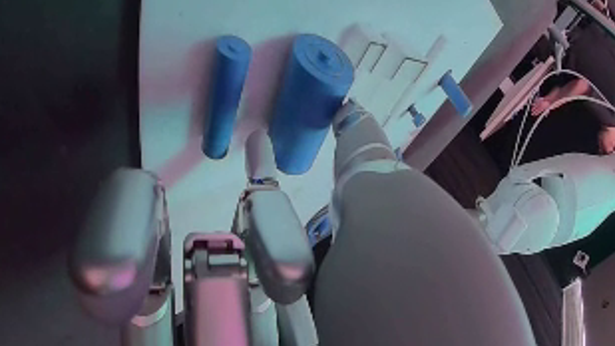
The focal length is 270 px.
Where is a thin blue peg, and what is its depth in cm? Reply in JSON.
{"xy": [223, 94], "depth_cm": 10.0}
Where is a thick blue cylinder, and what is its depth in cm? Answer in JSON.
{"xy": [309, 102], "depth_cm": 12.0}
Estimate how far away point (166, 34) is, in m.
0.078
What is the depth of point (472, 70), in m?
0.340
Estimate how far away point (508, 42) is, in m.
0.348
